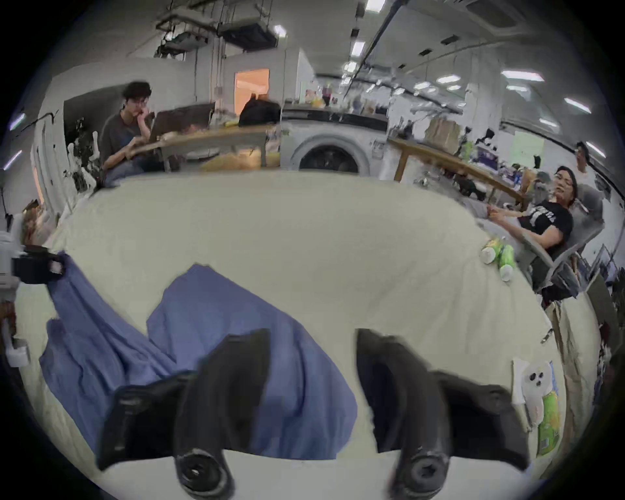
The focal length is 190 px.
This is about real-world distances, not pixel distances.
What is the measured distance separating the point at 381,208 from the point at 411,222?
0.077 metres

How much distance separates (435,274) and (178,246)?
42.0 cm

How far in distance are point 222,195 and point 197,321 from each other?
27.5 centimetres

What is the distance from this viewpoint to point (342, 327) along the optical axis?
0.626 ft

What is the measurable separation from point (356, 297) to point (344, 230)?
0.133m

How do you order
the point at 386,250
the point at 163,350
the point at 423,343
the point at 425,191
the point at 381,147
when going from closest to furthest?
the point at 163,350 < the point at 423,343 < the point at 386,250 < the point at 425,191 < the point at 381,147

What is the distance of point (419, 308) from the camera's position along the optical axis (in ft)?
0.724

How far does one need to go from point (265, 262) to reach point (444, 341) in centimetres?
26.7

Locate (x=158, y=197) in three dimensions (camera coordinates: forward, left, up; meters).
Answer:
(0.318, 0.357, 0.123)

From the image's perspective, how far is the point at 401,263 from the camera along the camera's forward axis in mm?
280

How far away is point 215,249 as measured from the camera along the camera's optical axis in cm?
24.3

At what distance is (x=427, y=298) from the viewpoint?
23.3 cm

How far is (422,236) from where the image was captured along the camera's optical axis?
0.353 m

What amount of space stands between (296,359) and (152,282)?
21.0 centimetres

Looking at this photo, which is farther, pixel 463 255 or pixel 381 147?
pixel 381 147

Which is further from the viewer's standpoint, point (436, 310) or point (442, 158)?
point (442, 158)

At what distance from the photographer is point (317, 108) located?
2.467ft

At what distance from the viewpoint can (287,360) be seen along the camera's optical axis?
0.153m

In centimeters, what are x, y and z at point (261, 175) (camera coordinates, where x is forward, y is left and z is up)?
(44.0, 13.0, 19.1)

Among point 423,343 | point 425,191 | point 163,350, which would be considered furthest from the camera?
point 425,191

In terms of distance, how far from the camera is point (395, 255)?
29.2 centimetres

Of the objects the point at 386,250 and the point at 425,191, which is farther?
the point at 425,191

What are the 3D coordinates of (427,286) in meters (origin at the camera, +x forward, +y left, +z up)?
(0.251, -0.180, -0.057)
